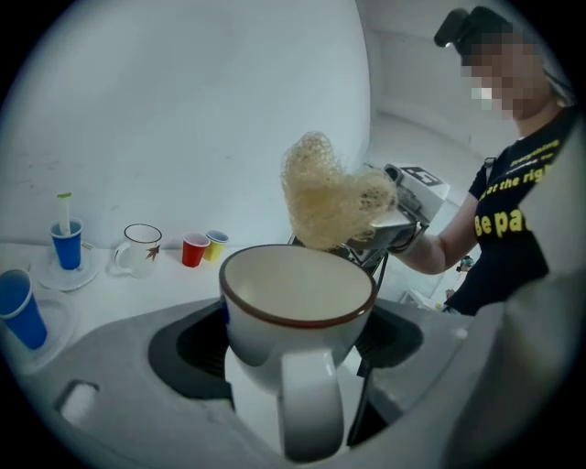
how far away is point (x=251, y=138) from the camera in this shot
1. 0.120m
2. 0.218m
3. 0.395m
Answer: 3
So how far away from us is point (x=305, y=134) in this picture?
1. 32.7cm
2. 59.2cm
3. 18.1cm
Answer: 2
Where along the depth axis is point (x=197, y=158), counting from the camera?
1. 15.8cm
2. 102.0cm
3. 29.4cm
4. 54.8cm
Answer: 3
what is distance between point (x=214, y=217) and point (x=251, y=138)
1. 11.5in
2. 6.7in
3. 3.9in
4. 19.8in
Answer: 1
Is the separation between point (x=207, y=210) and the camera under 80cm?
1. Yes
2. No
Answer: 1
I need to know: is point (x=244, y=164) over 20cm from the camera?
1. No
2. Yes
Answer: 2
